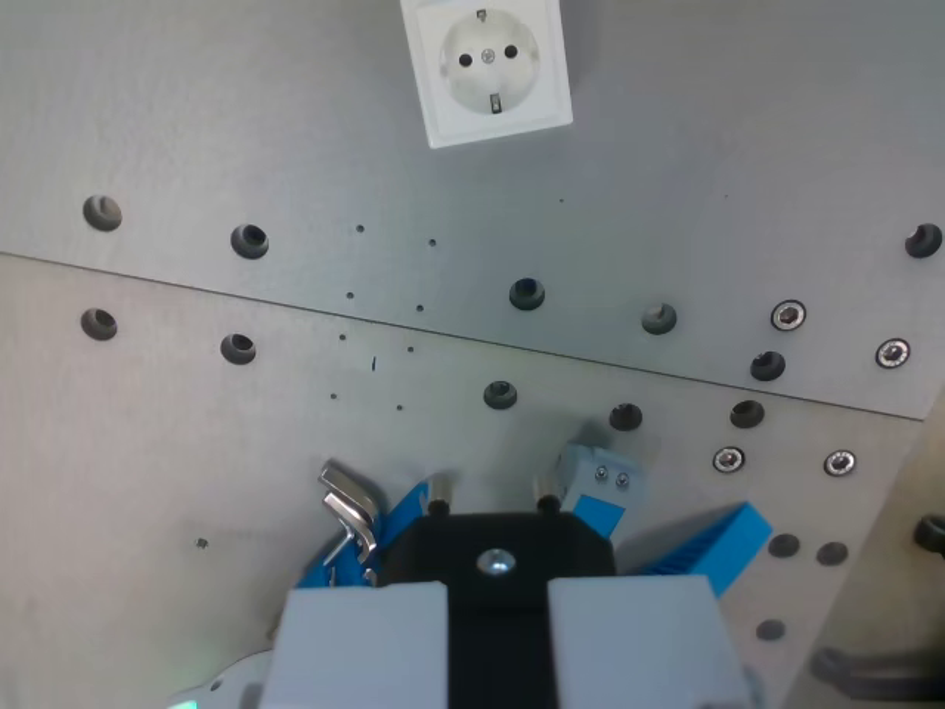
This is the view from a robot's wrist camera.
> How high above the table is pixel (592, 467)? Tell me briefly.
Pixel (592, 467) is 3.5 cm above the table.
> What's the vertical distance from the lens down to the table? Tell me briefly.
The lens's height over the table is 42.1 cm.
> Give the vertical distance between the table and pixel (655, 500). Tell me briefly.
Relative to the table, the height of pixel (655, 500) is 0.0 cm.
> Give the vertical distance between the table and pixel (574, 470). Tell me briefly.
Relative to the table, the height of pixel (574, 470) is 3.4 cm.
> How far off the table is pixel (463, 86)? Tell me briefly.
Pixel (463, 86) is 3.7 cm above the table.
